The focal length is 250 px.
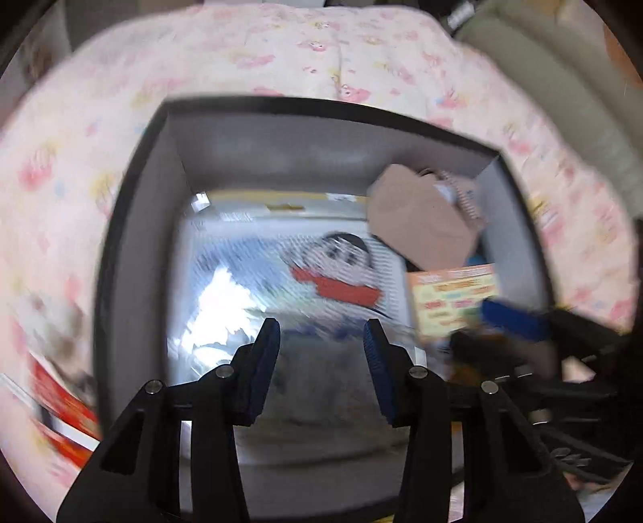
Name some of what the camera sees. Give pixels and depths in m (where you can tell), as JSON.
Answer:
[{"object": "bedspread", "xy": [281, 52], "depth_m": 0.347}, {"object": "brown paper bag", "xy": [418, 217], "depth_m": 0.197}, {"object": "grey-green cushion", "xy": [563, 89]}, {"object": "dark-rimmed box", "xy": [121, 225], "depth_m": 0.096}]

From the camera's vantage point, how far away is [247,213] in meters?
0.183

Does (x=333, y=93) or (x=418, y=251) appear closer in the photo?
(x=418, y=251)

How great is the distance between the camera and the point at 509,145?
33.9 centimetres

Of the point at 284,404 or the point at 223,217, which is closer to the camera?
the point at 284,404

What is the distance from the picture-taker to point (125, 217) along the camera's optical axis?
0.323 ft

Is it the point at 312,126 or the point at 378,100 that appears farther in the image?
the point at 378,100

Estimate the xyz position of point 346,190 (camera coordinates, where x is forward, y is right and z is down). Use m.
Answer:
(0.236, 0.025, -0.071)

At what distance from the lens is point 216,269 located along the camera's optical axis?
16.2 cm

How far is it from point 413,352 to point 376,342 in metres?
0.089

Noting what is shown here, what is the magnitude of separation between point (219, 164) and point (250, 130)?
0.046 meters

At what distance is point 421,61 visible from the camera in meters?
0.446

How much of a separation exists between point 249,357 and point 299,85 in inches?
14.81

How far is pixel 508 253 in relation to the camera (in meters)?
0.190

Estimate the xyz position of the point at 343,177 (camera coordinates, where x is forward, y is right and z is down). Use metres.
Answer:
(0.219, 0.021, -0.079)

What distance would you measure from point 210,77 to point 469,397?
473mm

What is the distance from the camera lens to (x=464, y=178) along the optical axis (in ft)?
0.711

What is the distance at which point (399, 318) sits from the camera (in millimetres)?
175
